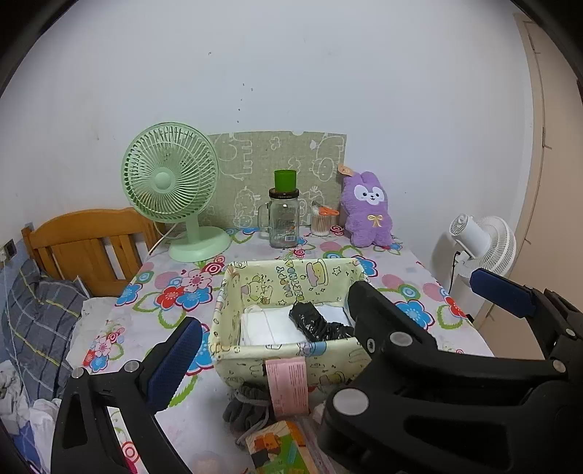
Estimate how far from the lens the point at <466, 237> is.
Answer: 23.1 in.
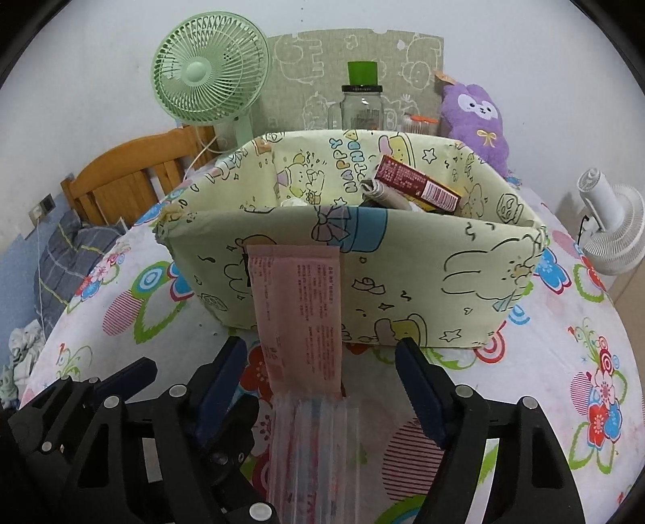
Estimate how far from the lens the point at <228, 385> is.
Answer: 3.4 in.
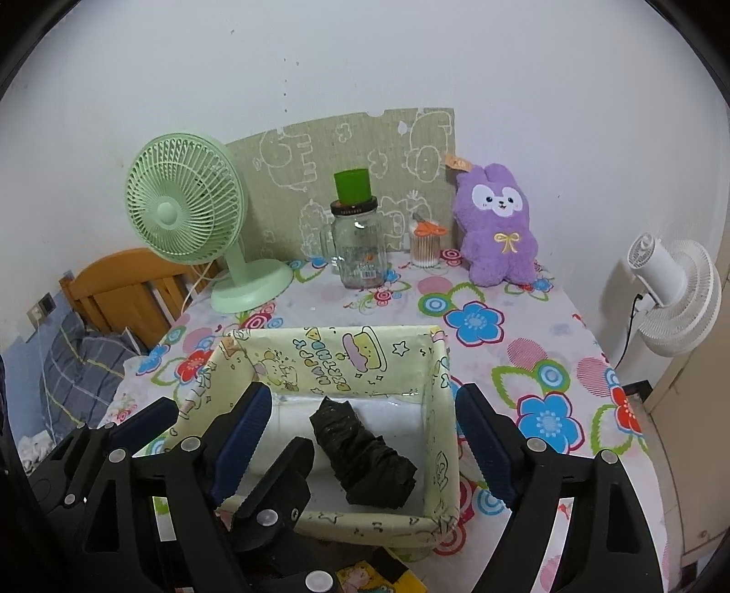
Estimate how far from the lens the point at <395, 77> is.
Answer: 14.3 in.
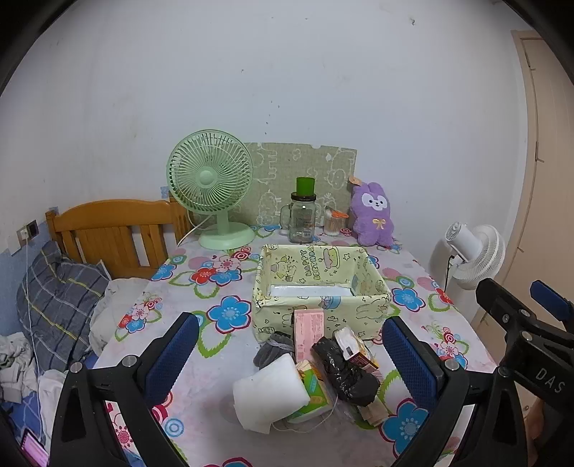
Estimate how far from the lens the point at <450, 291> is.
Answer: 39.4 in.
